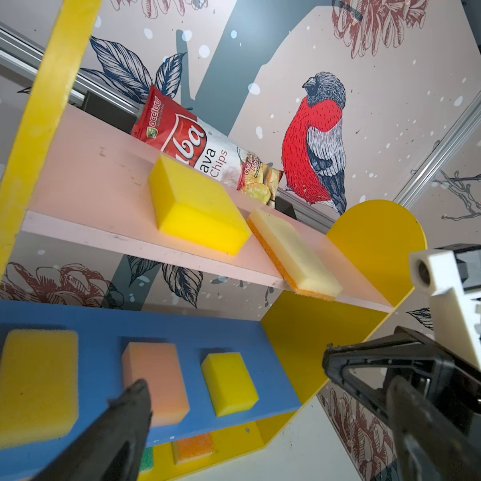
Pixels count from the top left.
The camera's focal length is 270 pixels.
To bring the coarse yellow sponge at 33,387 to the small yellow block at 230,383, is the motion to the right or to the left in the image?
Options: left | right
right

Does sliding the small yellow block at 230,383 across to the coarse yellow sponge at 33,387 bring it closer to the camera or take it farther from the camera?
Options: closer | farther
closer

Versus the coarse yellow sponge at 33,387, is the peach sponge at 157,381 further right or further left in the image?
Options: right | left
right

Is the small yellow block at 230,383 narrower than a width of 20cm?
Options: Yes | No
Yes

